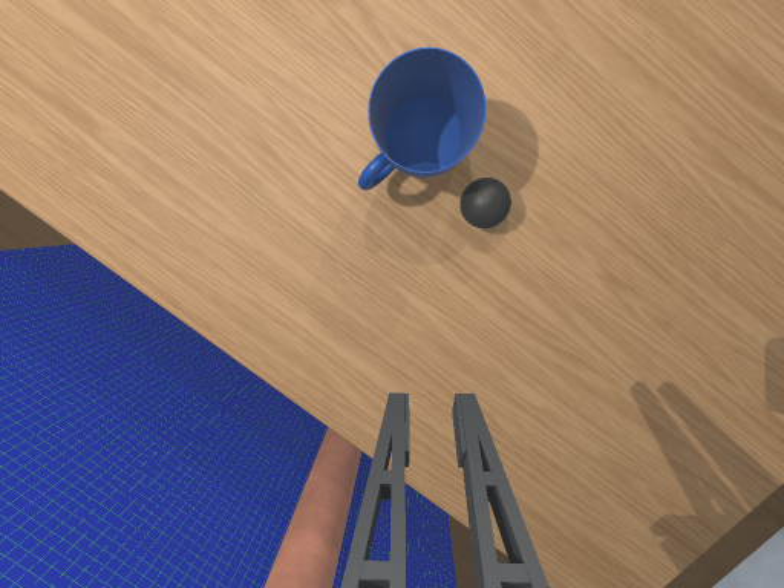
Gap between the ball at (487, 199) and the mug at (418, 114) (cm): 2.0
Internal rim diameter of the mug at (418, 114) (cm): 7.6
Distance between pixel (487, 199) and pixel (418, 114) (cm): 10.1
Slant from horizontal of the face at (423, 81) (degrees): 85
